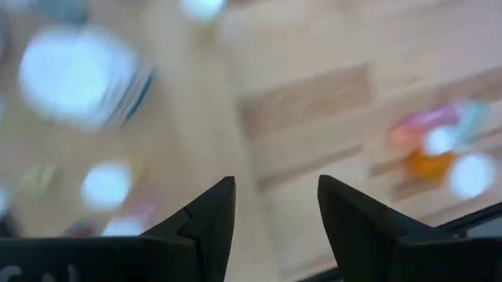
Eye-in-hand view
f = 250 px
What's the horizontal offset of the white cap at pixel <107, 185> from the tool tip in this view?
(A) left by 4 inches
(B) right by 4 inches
A
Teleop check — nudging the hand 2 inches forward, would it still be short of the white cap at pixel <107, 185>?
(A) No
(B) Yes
A
